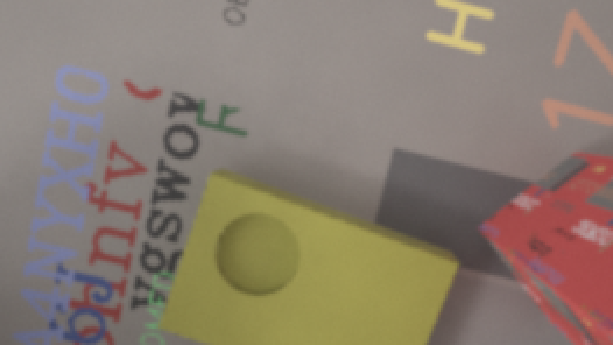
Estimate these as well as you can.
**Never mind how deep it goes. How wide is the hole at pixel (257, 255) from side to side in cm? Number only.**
2.7

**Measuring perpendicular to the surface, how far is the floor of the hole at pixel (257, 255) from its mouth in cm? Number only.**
0.5

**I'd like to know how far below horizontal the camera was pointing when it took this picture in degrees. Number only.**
84

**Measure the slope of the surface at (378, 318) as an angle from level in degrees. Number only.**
0

